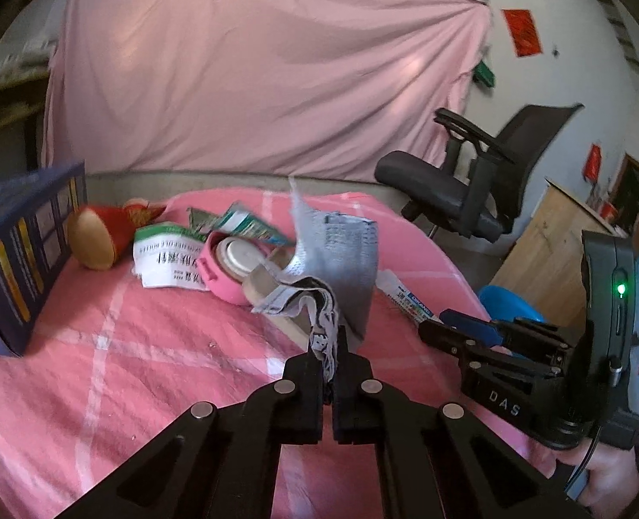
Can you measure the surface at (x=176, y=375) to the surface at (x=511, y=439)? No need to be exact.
Straight-line distance, the surface at (x=176, y=375) to the surface at (x=511, y=439): 25 centimetres.
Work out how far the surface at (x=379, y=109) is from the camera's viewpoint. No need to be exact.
From the viewpoint of this photo, the surface at (x=379, y=109) is 99 centimetres away.
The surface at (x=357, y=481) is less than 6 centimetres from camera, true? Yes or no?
No
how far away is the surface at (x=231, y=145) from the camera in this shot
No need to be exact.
In camera coordinates, the surface at (x=231, y=145) has a depth of 97 centimetres.
